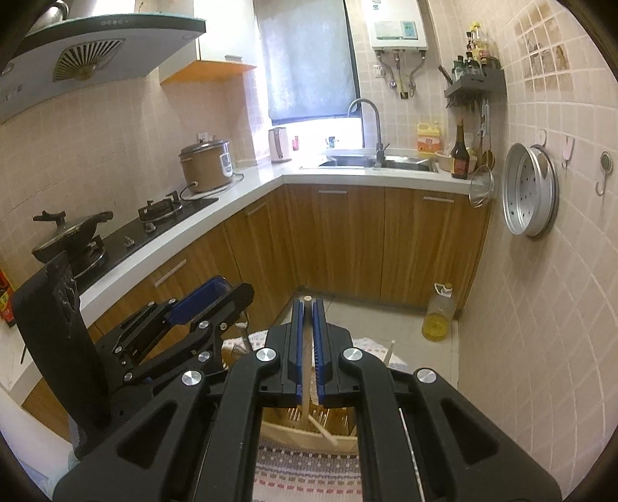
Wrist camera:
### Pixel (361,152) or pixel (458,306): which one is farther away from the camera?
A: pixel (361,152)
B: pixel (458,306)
A

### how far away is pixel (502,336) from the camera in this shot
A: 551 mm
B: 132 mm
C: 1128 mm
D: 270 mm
A

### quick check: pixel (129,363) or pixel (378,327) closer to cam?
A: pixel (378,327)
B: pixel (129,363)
B

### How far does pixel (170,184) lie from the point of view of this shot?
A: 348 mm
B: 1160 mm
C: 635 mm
B

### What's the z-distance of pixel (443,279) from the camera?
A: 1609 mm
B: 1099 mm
B

